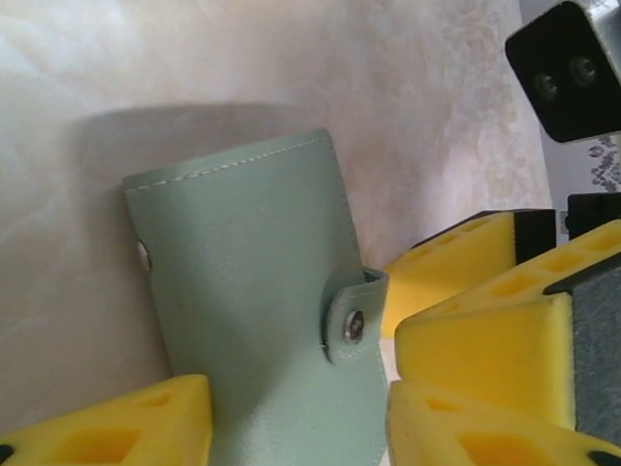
What distance separates the spot at pixel [35, 109] from the camera in inches? Number only.
3.2
How much farther into the scene does the spot at pixel [173, 11] lie than the spot at pixel [22, 252] in inches? Number only.
1.2
Report the depth value at the spot at pixel [214, 465]. In inches, please. Number only.
3.8
